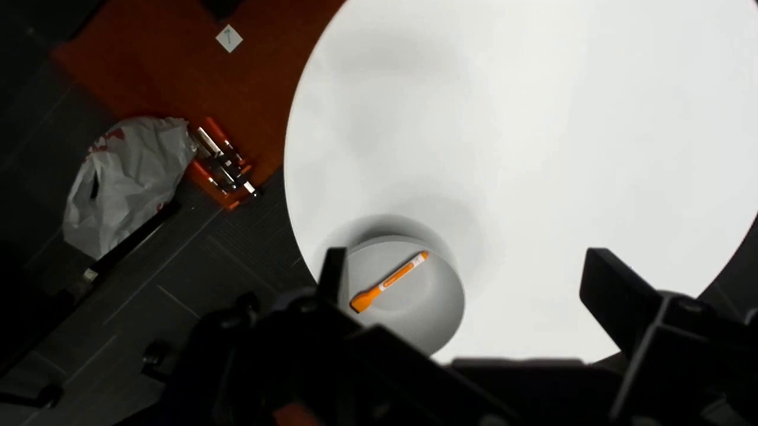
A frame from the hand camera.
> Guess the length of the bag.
Approximately 15.7 in.
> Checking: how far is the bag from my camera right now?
Approximately 39.5 in.
